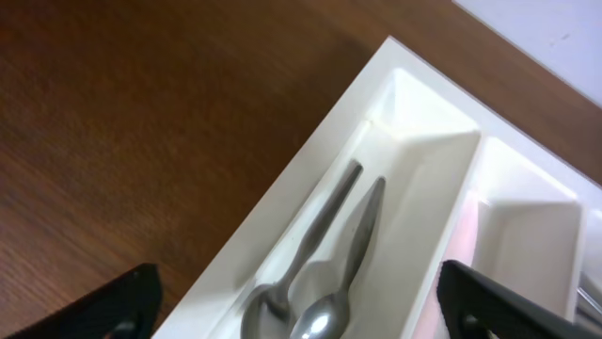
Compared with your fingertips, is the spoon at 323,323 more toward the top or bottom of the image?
The spoon at 323,323 is nearer the bottom of the image than the fingertips.
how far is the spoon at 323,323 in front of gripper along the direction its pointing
Ignoring sideways offset, the spoon at 323,323 is ahead of the fingertips along the approach axis by 43 mm.
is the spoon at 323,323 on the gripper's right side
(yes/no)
yes
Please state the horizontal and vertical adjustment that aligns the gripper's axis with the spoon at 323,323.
To center the spoon at 323,323 on the tool axis, the gripper moves 12 mm right and 78 mm down.
